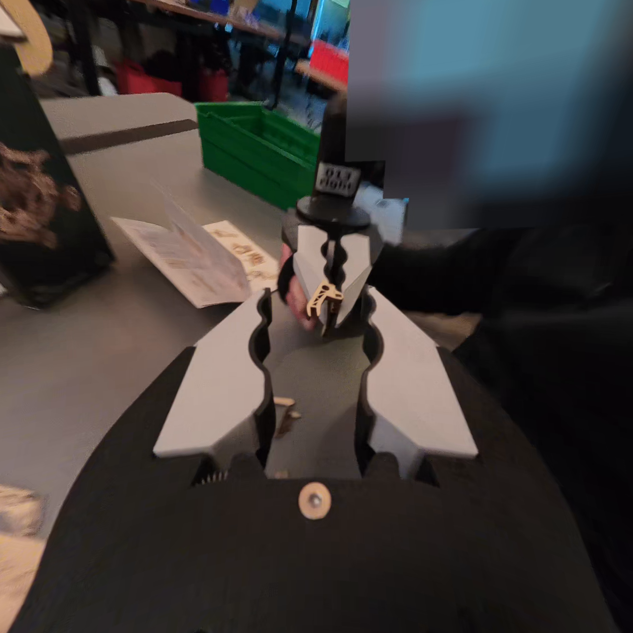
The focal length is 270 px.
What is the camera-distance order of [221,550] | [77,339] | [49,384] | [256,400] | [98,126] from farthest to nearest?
[98,126] > [77,339] > [49,384] > [256,400] > [221,550]

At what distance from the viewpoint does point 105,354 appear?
0.250 metres

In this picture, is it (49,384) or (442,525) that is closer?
(442,525)

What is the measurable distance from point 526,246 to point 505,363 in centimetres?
14.0

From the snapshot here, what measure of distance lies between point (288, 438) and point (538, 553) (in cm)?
22.7

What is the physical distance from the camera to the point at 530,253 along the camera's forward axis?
26.9 cm

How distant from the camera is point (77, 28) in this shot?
5.094 ft

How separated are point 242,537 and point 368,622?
0.86 inches

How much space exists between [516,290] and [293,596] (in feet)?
1.034

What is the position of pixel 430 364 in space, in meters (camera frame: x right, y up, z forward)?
(0.036, -0.015, 0.084)

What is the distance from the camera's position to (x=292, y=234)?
8.62 inches

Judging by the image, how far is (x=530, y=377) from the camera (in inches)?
8.12

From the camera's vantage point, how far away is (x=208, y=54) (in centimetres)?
263.0

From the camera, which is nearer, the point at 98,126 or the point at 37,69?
the point at 37,69

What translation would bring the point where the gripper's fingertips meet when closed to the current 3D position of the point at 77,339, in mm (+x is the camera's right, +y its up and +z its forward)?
(-226, -37, 99)

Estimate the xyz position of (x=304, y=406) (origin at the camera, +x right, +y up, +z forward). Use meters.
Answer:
(-0.013, -0.094, 0.277)

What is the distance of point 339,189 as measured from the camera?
0.264 meters

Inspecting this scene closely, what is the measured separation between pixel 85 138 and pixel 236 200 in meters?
0.281

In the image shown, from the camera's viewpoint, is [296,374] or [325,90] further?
[325,90]

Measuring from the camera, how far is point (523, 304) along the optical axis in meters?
0.256

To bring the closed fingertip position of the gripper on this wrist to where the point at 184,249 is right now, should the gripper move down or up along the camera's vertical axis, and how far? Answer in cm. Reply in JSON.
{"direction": "up", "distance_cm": 7.2}

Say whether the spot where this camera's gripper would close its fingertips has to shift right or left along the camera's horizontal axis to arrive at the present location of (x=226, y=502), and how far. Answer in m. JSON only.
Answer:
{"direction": "left", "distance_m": 0.017}

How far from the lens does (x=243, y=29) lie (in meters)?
2.522

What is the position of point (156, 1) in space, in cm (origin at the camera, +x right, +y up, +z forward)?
(-101.0, 198.6, 167.2)

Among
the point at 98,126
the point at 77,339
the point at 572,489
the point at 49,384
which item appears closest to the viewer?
the point at 572,489

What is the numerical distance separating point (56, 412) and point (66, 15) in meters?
3.292

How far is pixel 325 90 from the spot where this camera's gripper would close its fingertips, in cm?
200.5
